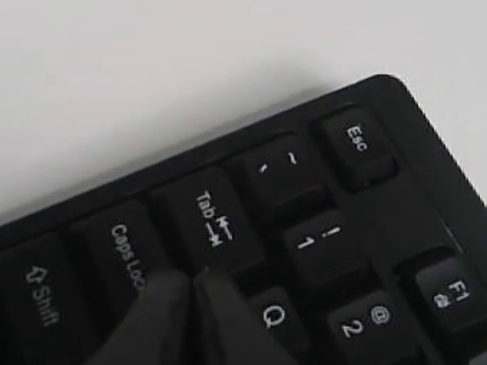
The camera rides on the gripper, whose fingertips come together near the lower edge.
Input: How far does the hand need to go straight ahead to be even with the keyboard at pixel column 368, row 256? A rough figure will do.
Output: That'd be 3 centimeters.
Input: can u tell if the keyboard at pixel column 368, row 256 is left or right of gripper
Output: I'd say right.
